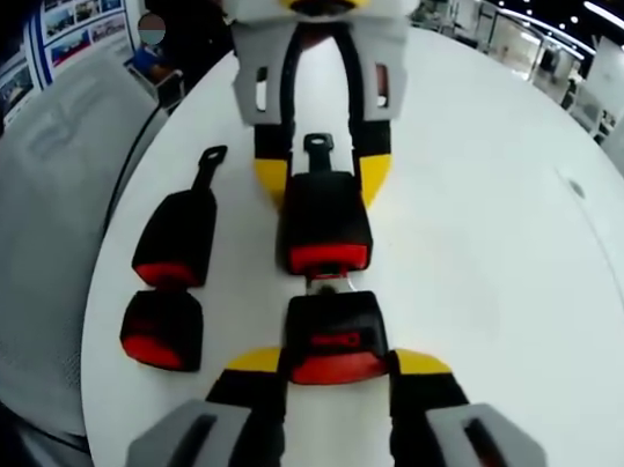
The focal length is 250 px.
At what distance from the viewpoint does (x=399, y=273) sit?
149 mm

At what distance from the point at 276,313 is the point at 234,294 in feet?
0.101

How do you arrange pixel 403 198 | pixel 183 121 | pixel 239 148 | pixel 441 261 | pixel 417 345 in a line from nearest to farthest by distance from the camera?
pixel 417 345
pixel 441 261
pixel 403 198
pixel 239 148
pixel 183 121

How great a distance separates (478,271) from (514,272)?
38mm

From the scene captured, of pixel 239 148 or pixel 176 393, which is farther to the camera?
pixel 239 148

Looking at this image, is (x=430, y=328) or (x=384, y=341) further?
(x=430, y=328)

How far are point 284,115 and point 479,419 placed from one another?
0.159m

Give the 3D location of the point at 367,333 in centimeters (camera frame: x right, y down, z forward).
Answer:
(2.5, 4.6, 10.5)

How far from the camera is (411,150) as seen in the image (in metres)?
0.222

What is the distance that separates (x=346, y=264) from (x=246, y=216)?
8.9 centimetres

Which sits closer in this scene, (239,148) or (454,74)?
(239,148)

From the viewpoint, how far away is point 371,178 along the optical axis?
5.90 inches

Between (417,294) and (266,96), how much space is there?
0.147m

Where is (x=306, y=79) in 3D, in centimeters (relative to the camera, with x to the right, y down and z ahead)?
(-1.4, -25.5, 34.7)

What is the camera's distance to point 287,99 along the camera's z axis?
0.405ft

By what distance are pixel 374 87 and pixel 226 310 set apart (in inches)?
6.20

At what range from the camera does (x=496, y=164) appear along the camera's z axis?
0.699 ft

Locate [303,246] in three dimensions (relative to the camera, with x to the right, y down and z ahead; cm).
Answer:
(-0.4, 0.7, 12.9)

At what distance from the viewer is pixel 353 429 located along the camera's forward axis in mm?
98

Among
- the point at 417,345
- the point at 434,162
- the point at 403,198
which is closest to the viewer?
the point at 417,345

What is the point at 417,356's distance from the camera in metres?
0.088

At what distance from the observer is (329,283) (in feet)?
0.455

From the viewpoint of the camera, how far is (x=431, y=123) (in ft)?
0.845
